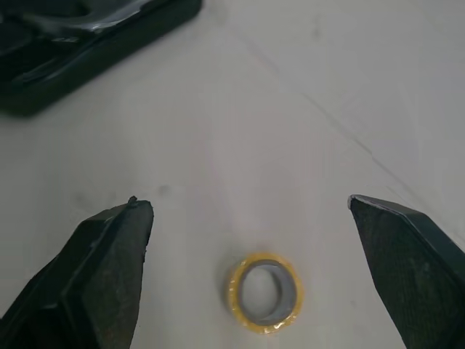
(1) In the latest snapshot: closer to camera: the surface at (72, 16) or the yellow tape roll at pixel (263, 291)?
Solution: yellow tape roll at pixel (263, 291)
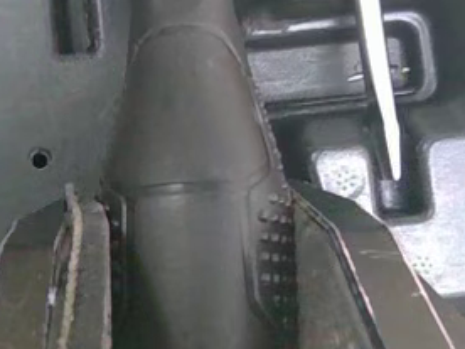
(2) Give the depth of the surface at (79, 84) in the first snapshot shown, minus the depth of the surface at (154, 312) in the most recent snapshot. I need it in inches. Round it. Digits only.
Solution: 5
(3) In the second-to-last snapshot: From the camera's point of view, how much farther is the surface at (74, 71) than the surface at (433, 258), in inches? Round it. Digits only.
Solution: 5
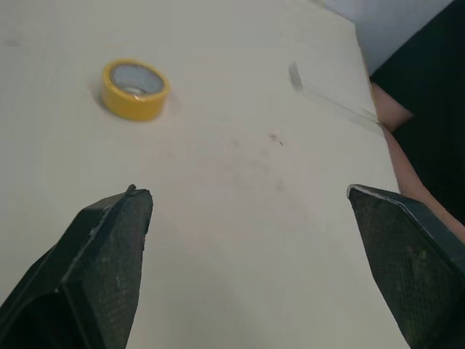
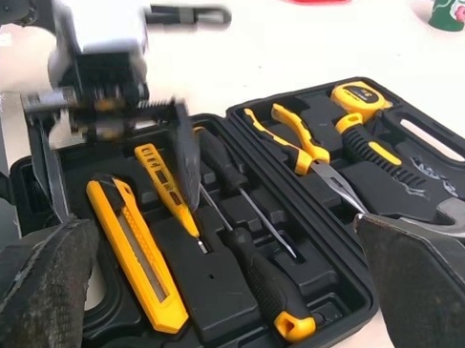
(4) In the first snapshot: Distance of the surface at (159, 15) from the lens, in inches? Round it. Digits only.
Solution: 9
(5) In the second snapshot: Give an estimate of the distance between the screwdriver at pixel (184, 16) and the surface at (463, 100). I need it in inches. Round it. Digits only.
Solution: 2
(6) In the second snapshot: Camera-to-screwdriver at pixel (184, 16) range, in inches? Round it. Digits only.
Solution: 3
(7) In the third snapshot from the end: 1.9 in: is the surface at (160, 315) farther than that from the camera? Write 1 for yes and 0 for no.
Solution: 1
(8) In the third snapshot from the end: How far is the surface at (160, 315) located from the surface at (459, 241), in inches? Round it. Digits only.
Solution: 2
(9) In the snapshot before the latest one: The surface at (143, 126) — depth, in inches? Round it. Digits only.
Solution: 8
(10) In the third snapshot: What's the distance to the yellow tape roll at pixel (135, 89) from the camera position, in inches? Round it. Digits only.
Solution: 8
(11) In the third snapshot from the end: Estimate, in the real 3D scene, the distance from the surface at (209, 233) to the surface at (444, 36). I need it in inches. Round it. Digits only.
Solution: 3
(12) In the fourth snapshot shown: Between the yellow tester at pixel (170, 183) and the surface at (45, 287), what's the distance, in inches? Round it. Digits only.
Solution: 9
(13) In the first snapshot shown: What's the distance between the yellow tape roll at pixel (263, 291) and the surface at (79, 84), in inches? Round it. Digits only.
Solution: 8
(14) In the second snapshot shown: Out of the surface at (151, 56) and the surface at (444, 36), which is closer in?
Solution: surface at (151, 56)
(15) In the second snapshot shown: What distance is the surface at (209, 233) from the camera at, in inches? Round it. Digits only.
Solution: 3
